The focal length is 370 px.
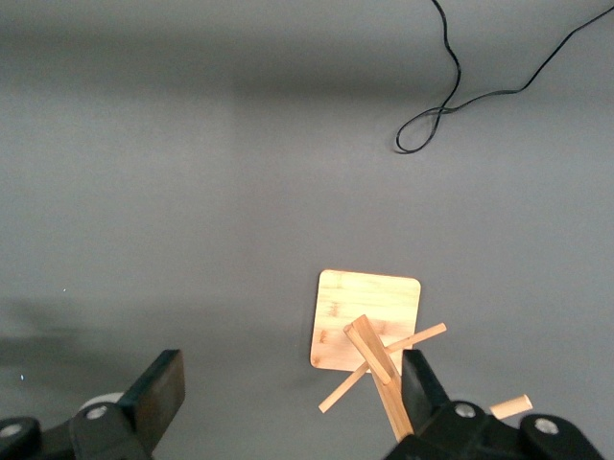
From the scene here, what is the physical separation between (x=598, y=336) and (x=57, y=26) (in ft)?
3.229

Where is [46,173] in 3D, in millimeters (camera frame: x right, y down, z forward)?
(-407, -89, 569)

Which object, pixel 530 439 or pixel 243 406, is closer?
pixel 530 439

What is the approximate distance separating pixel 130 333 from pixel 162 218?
0.639 ft

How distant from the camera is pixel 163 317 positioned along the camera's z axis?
23.26 inches

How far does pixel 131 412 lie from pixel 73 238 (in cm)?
56.4

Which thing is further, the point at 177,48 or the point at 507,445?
the point at 177,48

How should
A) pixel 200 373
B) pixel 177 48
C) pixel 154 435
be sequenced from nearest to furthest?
pixel 154 435 → pixel 177 48 → pixel 200 373

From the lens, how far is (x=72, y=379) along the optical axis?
59.6 cm

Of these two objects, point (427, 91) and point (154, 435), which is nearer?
point (154, 435)

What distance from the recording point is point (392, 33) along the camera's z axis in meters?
0.563

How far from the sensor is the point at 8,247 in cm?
57.7

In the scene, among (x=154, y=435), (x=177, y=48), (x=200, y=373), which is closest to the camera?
(x=154, y=435)

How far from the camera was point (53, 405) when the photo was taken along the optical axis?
0.598 m

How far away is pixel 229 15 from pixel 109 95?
21.9 cm

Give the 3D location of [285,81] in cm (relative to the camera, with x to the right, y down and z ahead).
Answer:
(-3.7, -22.9, 56.5)

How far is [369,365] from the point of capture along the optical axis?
36.4 centimetres

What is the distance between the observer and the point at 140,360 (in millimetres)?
596

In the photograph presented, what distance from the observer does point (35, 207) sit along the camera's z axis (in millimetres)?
573

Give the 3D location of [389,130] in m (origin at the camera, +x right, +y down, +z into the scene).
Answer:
(0.123, -0.156, 0.575)

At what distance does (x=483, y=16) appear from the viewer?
56.3 cm

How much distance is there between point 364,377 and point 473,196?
13.36 inches

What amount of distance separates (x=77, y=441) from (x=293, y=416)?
1.882 feet
